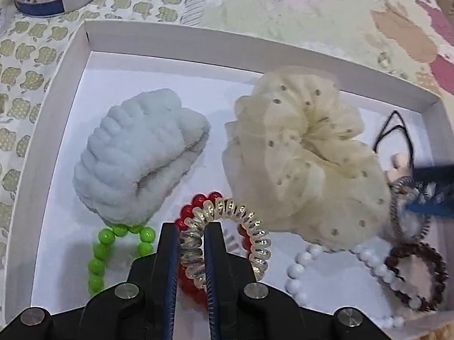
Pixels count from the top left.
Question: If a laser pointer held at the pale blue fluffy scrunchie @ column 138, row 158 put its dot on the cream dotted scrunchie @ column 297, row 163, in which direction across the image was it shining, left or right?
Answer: right

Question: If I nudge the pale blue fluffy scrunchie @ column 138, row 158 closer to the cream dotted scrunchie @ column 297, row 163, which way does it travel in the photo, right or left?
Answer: right

